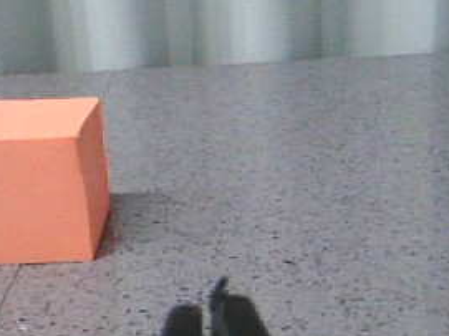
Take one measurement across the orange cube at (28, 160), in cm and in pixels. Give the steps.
Physical size: about 8.1 cm
Edges: (26, 100), (32, 262)
Size in pixels = sqrt((32 - 26)^2 + (262 - 100)^2) = 162 px
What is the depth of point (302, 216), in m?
0.406
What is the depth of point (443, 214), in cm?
39.8
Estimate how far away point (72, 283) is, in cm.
35.8
